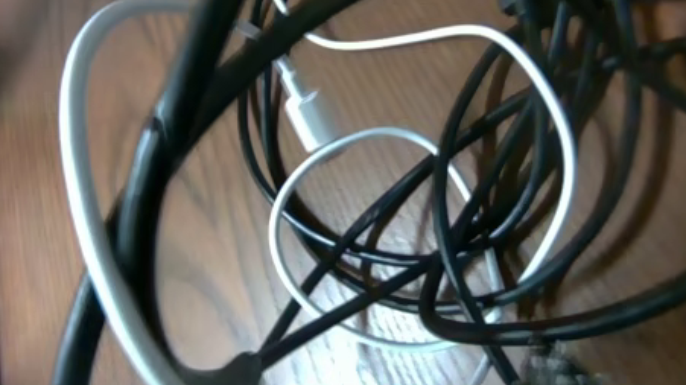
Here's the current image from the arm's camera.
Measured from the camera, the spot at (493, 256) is 15.4 cm away.
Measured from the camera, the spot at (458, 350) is 15.7 cm away.
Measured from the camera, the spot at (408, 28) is 19.4 cm away.
